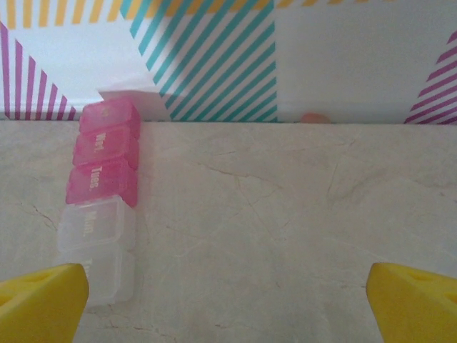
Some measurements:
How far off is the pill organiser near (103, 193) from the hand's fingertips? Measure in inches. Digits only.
4

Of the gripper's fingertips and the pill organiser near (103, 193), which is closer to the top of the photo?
the pill organiser near (103, 193)

